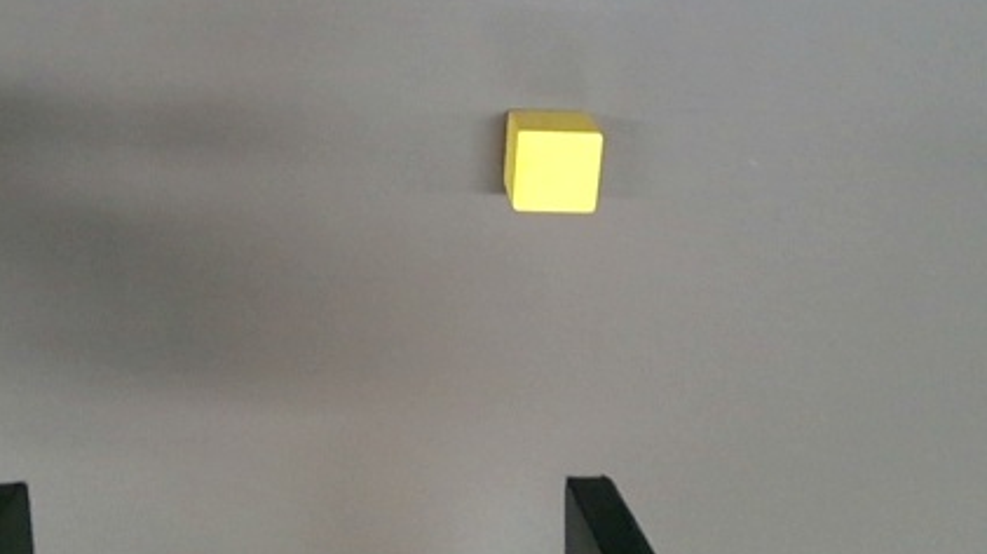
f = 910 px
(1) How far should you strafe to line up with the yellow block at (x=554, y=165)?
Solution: right by 12.8 cm
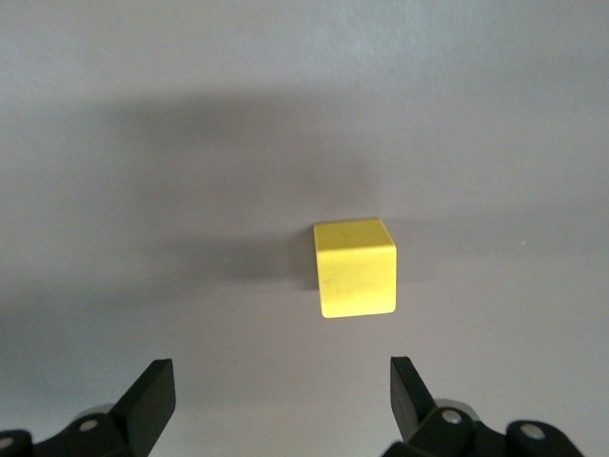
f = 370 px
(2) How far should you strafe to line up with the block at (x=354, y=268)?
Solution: right by 3.9 cm
